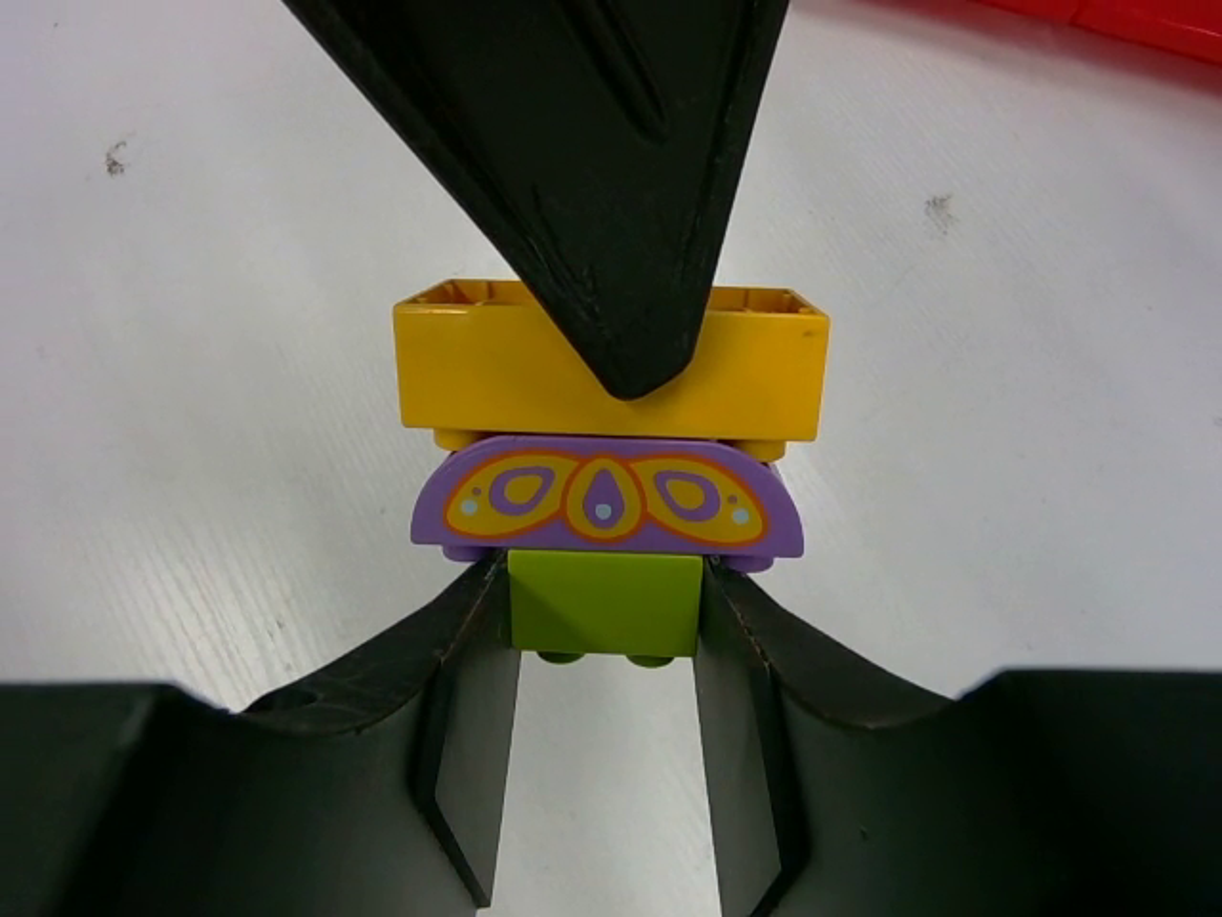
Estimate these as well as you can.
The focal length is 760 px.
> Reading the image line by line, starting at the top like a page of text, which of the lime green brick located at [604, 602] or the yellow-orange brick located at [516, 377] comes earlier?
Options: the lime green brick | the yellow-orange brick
the yellow-orange brick
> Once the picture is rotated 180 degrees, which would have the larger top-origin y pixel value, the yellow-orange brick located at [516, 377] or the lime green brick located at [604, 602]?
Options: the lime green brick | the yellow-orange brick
the yellow-orange brick
